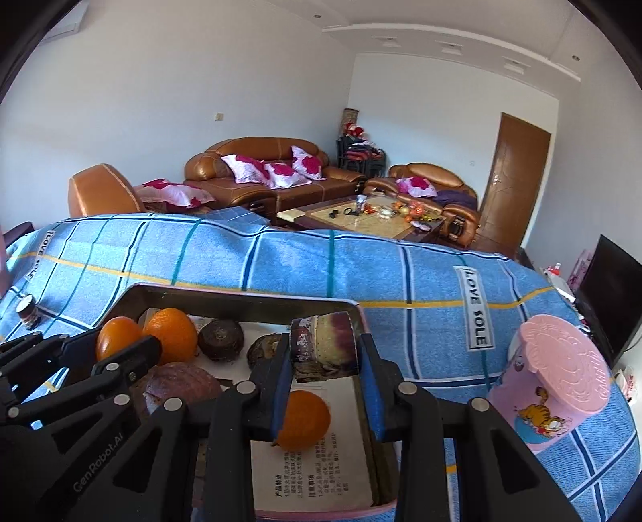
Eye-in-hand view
Point (436, 196): less than 14 ft from camera? Yes or no?
yes
Point (455, 120) — depth in feet? Round it. Reply in plain English.
From where the picture was taken, point (455, 120) is about 9 ft away.
Point (263, 118) — depth in feet? Round it. Reply in plain English.
The depth of point (263, 118) is 8 ft.
How far is point (235, 73) located from point (264, 273) in feet? Round it. Reply in plain English.
The Euclidean distance from point (235, 73) to point (264, 273) measures 9 ft.
Which is the more distant of point (315, 342) and point (235, 73)? Reply in plain English.
In terms of distance to the camera, between point (315, 342) and point (235, 73) the larger belongs to point (235, 73).
Has point (531, 273) got more than 0.3 ft of space between it and the camera? Yes or no?
yes
